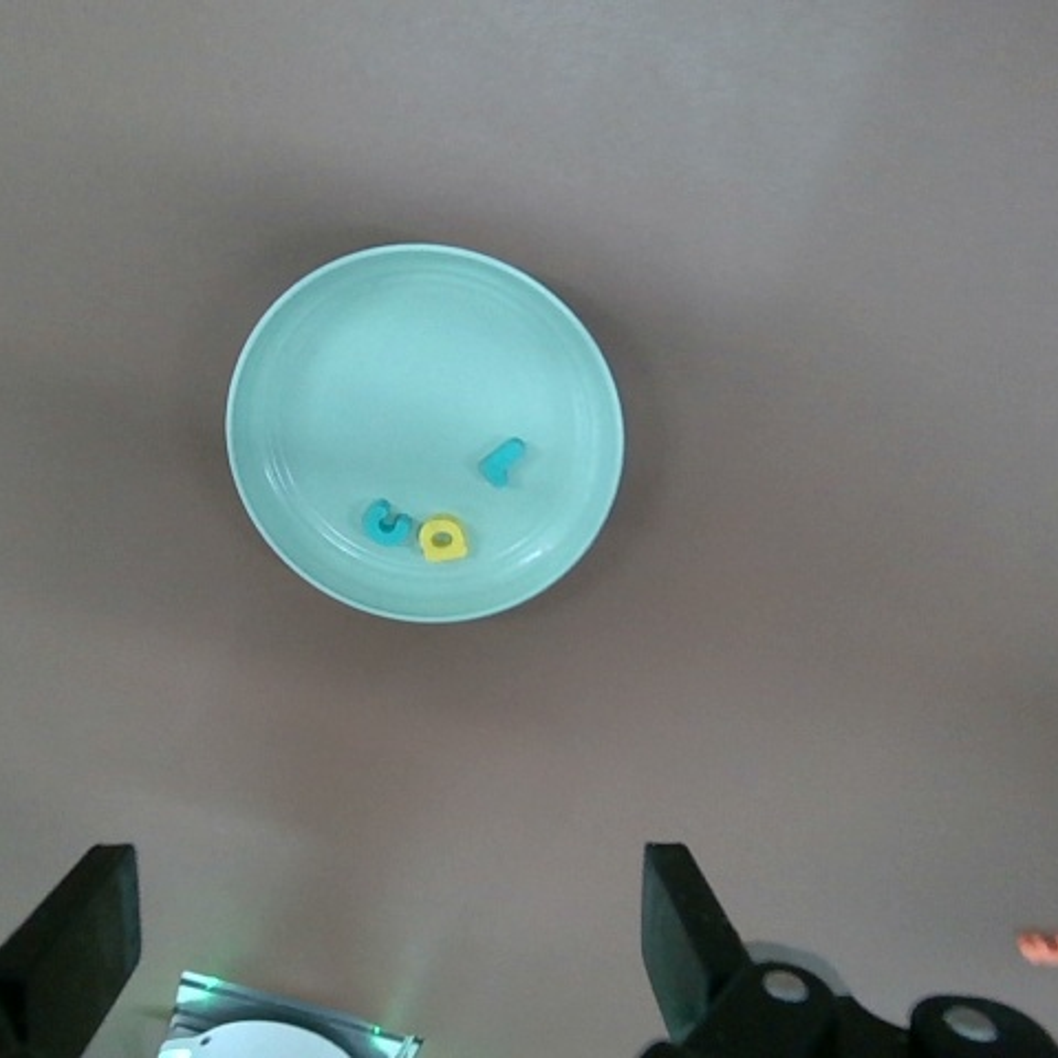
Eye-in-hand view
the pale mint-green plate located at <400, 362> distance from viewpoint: 43cm
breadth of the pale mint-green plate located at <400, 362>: 19cm
